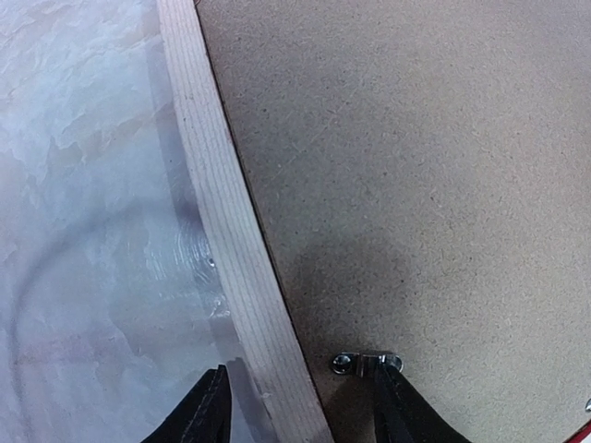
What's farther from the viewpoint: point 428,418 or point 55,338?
point 55,338
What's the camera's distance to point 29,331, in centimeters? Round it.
~10cm
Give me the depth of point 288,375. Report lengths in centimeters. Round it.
~9cm
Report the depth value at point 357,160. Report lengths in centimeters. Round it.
~11cm
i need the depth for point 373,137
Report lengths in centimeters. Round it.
~11cm
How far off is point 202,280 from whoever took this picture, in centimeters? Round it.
~11cm
